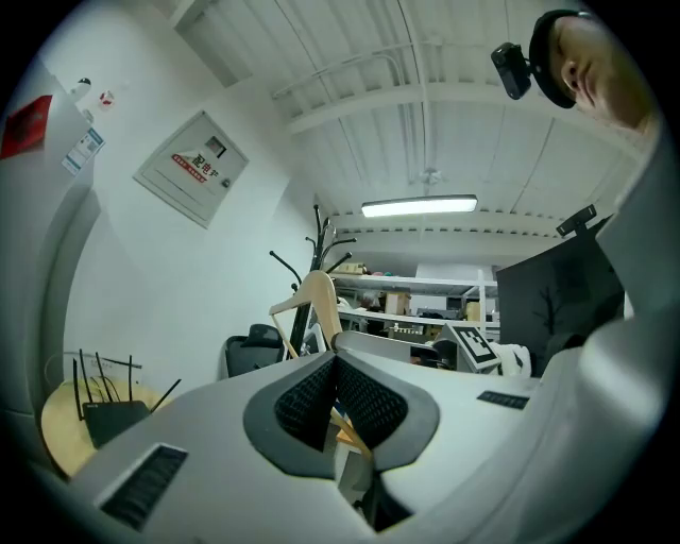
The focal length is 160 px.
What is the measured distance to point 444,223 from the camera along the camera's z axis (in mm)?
2133

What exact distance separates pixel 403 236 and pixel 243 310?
8.468 ft

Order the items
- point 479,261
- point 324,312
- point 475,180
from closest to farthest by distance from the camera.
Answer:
point 324,312 < point 475,180 < point 479,261

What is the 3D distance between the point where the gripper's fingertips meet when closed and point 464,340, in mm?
134

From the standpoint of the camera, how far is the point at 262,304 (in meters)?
1.208

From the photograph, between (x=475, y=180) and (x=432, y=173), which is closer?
(x=432, y=173)

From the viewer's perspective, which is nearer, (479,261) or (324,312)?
(324,312)

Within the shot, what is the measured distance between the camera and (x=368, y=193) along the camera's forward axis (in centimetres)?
206.8

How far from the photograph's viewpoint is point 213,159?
0.709m

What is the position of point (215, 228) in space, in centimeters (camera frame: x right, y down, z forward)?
(-72.0, -22.9, 80.6)

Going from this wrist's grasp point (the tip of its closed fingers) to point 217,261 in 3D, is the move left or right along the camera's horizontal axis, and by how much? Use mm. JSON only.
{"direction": "left", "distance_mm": 724}

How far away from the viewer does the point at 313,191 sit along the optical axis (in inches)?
85.55

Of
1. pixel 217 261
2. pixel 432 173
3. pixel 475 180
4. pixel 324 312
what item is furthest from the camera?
pixel 475 180

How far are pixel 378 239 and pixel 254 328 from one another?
7.975 ft

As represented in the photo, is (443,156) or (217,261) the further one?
(443,156)

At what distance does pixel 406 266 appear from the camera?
2.951 m

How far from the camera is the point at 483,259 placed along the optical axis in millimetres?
2122

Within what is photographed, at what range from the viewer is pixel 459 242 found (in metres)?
2.224

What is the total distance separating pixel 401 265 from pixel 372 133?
2.300 metres

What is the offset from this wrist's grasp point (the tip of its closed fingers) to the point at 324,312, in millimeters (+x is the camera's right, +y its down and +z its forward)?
(-23, 3, 84)

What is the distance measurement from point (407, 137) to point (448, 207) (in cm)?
80.4

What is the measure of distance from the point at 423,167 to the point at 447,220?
3.420ft

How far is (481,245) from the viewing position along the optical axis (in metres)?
2.053

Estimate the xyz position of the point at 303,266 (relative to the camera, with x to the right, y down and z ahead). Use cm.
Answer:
(-42.2, -1.7, 201.1)

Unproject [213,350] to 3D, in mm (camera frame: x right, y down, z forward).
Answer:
(-762, 512, 780)

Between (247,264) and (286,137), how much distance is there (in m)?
1.249

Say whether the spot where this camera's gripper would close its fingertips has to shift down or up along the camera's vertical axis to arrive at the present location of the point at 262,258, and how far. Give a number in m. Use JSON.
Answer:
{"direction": "up", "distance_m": 0.128}
